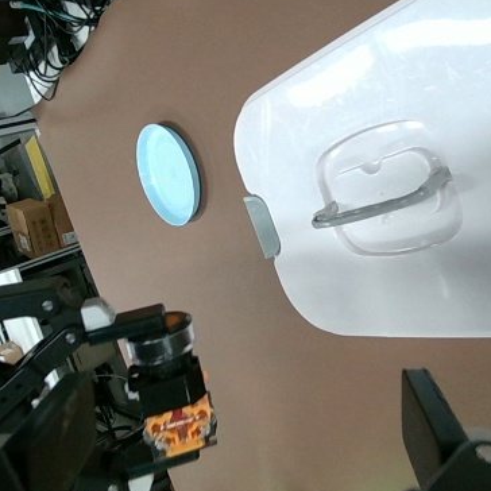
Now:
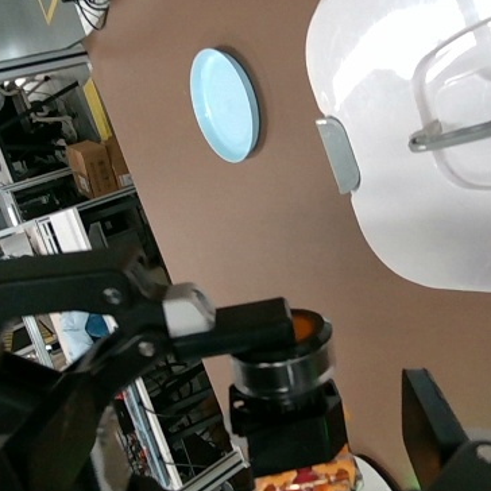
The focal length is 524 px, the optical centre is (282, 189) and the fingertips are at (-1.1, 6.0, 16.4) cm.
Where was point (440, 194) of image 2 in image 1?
[341, 259]
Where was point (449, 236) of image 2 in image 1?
[349, 292]
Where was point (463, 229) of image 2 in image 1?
[358, 287]
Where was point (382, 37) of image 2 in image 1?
[292, 136]
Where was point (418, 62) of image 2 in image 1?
[320, 156]
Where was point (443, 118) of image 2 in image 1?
[339, 200]
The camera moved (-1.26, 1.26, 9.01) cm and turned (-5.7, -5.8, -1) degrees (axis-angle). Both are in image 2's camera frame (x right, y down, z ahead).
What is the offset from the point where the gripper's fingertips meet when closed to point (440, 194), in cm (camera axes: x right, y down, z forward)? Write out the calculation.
In image 1: (341, 259)
Lens distortion: small
With the camera's turn undone = (341, 259) rotated by (5.7, 5.8, 1) degrees = (394, 209)
Disparity in x = 394 − 440 = -46 px
Pixels from centre = 394 − 282 = 112 px
Depth = (focal length × move right − pixels from centre × move ahead) / disparity = (524 × (-1.26) − 112 × 9.01) / (-46) = (-660.24 − 1009.12) / (-46) = -1669.36 / (-46) = 36.3 cm
Right of the camera = (x − centre x) × depth / focal length = (440 − 282) × 36.3 / 524 = 10.9 cm
Down from the camera = (y − centre y) × depth / focal length = (194 − 189) × 36.3 / 524 = 0.3 cm
Offset = (right, down, depth) − fingertips = (10.9, 0.3, 36.3) − (-1.1, 6.0, 16.4) = (12.0, -5.7, 19.9) cm
Between the fingers? no
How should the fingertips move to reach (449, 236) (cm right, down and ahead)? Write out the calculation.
In image 1: (349, 292)
Lens distortion: small
With the camera's turn undone = (349, 292) rotated by (5.7, 5.8, 1) degrees = (401, 242)
Disparity in x = 401 − 449 = -48 px
Pixels from centre = 401 − 282 = 119 px
Depth = (focal length × move right − pixels from centre × move ahead) / disparity = (524 × (-1.26) − 119 × 9.01) / (-48) = (-660.24 − 1072.19) / (-48) = -1732.43 / (-48) = 36.1 cm
Right of the camera = (x − centre x) × depth / focal length = (449 − 282) × 36.1 / 524 = 11.5 cm
Down from the camera = (y − centre y) × depth / focal length = (236 − 189) × 36.1 / 524 = 3.2 cm
Offset = (right, down, depth) − fingertips = (11.5, 3.2, 36.1) − (-1.1, 6.0, 16.4) = (12.6, -2.8, 19.7) cm
Between the fingers? no
